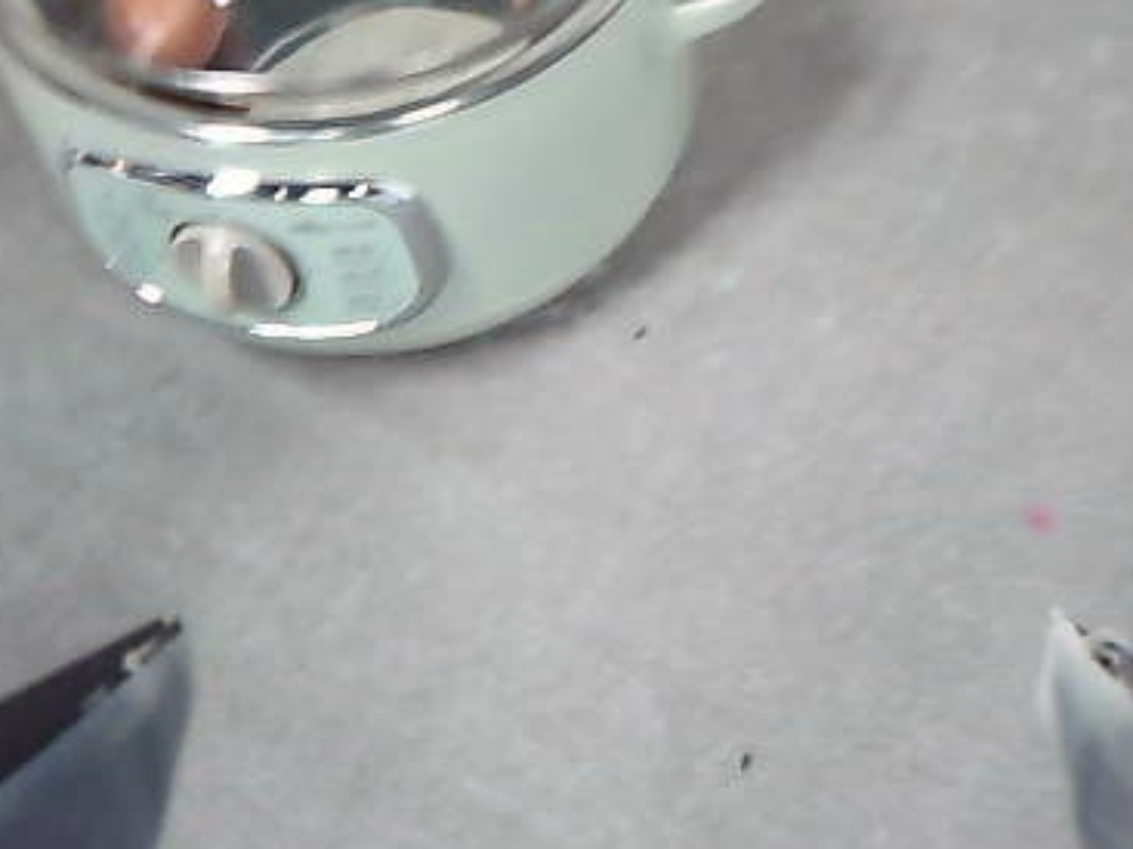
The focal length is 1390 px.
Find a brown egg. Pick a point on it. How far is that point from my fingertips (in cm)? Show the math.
Where the fingertips would meet: pixel (644, 655), depth ≈ 13.4 cm
Brown egg: pixel (171, 29), depth ≈ 50.1 cm
Ahead = object depth - fingertip depth = 50.1 - 13.4 = 36.7 cm
Right of the fingertips ≈ -17.0 cm
Down from the fingertips ≈ -15.5 cm
Total distance = √(ahead² + right² + down²) = √(36.7² + (-17.0)² + (-15.5)²) = 43.3 cm
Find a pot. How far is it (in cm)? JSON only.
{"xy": [344, 29], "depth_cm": 57.8}
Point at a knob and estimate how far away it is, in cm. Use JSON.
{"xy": [239, 270], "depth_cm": 44.3}
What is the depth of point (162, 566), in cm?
47.5
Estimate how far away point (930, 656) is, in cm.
45.5
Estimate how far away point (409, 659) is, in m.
0.458
